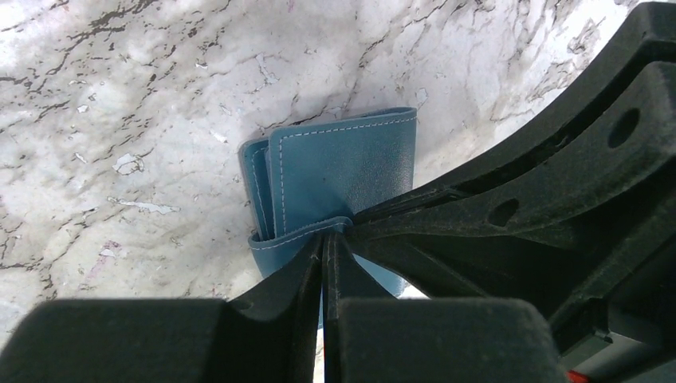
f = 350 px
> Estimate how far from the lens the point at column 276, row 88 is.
about 5.2 inches
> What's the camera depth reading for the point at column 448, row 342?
about 1.2 inches
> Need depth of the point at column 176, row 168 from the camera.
about 5.0 inches
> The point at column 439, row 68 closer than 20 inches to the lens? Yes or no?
yes
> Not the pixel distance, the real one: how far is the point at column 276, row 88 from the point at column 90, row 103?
about 2.4 inches
